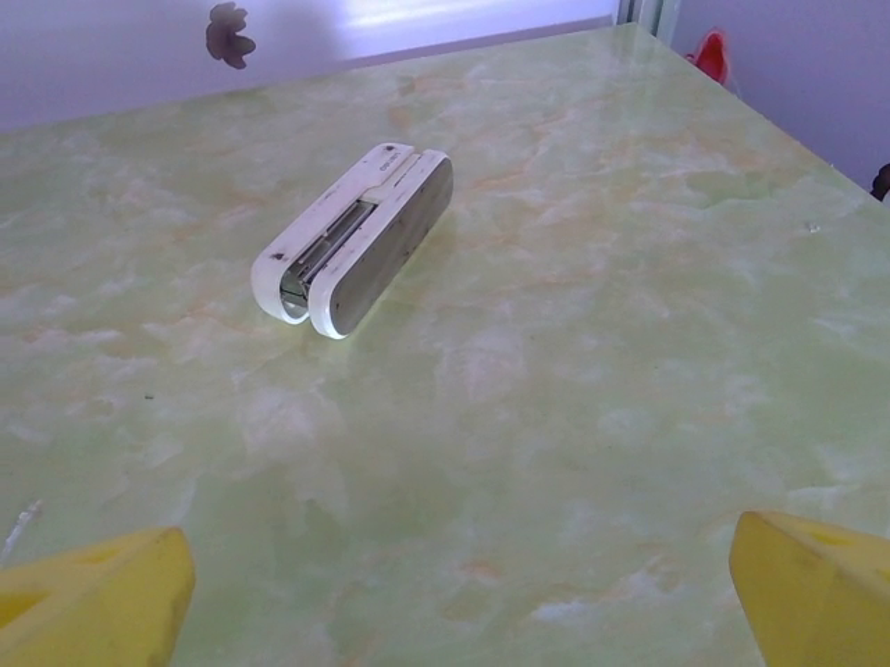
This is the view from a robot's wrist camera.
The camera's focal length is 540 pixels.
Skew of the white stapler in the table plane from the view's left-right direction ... 64 deg
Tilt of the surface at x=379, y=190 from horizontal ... 3 deg
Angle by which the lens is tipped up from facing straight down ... 41 deg
